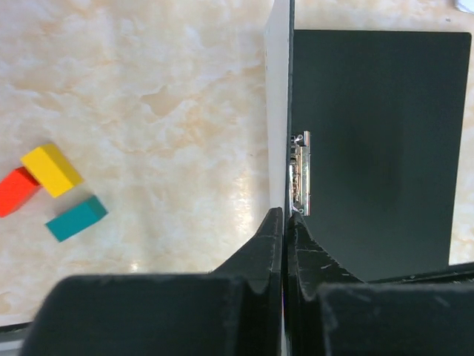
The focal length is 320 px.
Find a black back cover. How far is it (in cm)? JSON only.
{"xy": [380, 79], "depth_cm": 37.2}
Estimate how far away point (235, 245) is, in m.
0.393
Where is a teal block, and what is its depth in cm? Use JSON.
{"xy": [84, 215], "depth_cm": 33.6}
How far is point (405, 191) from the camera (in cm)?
40.9
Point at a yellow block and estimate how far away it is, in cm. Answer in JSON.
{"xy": [44, 161], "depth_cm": 31.8}
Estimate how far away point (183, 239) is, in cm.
38.2
